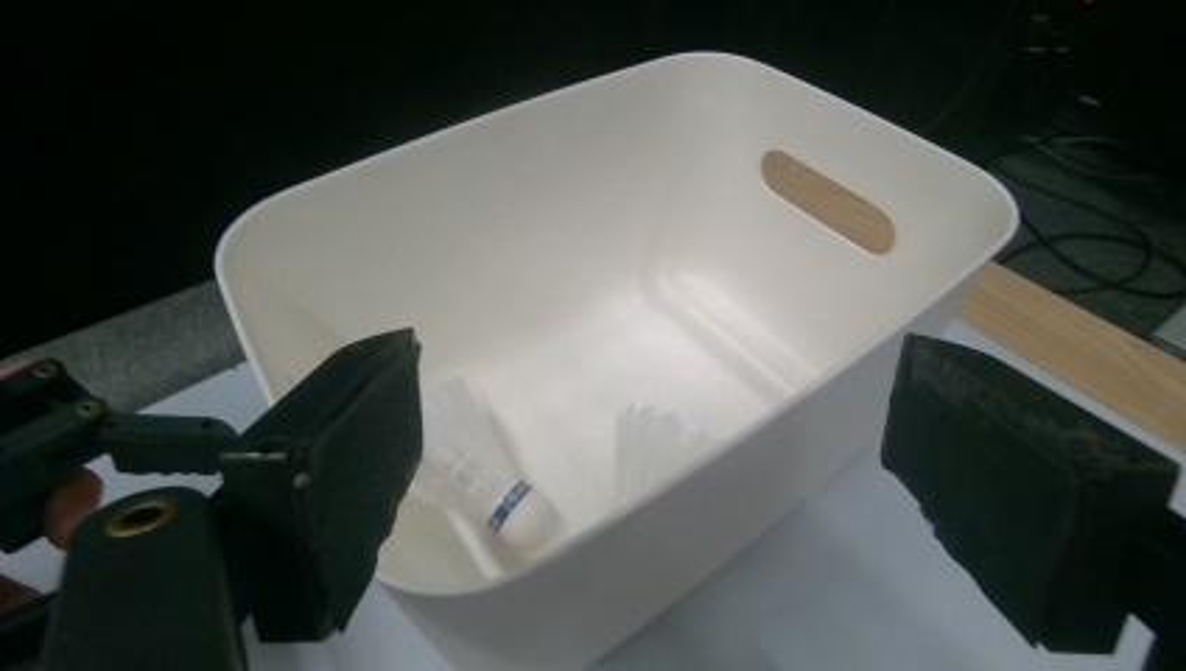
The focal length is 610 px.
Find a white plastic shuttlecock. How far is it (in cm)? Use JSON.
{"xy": [468, 482], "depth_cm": 30.7}
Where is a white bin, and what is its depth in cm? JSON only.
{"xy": [583, 239], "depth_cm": 34.7}
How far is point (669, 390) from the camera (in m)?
0.344
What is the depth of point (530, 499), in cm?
26.9
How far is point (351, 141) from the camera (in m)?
1.168
